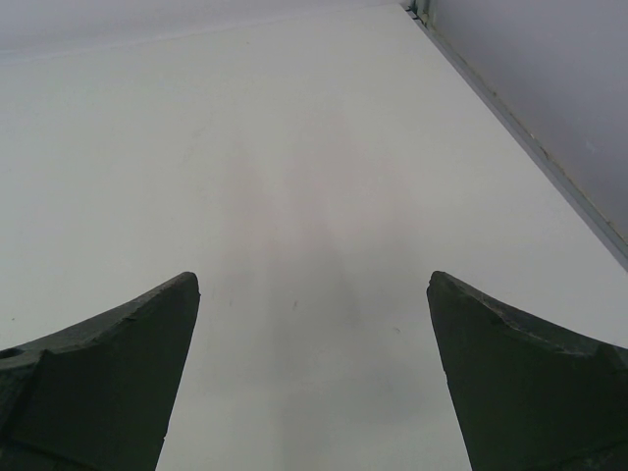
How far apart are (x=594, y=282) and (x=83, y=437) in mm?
314

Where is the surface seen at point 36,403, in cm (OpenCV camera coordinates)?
(-4.6, 2.8, 6.2)

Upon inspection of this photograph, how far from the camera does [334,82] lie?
1.448 ft

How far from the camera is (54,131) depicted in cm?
41.4

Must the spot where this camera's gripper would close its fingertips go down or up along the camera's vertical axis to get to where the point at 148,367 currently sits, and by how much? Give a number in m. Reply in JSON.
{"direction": "down", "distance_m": 0.019}

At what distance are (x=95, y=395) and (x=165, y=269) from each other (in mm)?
231

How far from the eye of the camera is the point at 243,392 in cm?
24.0

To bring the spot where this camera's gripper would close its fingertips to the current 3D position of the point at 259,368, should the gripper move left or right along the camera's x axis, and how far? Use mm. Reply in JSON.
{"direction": "left", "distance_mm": 36}

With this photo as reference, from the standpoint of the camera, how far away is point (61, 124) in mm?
422

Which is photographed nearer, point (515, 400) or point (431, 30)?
point (515, 400)

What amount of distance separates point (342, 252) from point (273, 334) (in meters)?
0.082

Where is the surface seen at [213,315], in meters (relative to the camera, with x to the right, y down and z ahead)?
(-0.074, 0.057, 0.272)

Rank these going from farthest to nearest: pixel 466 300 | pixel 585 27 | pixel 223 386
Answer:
pixel 585 27
pixel 223 386
pixel 466 300

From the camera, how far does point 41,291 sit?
291 mm

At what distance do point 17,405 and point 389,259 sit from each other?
25.5 centimetres

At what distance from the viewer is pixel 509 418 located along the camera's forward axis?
3.46 inches

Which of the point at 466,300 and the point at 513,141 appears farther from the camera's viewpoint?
the point at 513,141

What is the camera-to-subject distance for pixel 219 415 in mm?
232

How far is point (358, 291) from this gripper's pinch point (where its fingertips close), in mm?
134

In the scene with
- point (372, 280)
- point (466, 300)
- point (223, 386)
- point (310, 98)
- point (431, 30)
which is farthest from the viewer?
point (431, 30)

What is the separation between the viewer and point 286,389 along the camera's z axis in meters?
0.240

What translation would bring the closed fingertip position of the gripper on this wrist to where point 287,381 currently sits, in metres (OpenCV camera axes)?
(-0.017, 0.076, 0.093)

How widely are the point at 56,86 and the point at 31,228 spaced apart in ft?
0.774

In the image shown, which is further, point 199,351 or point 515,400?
point 199,351

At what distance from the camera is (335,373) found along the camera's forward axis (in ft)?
0.799

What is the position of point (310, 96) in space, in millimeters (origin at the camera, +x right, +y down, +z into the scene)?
(-7, -155, 427)

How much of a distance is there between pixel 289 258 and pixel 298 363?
82 millimetres
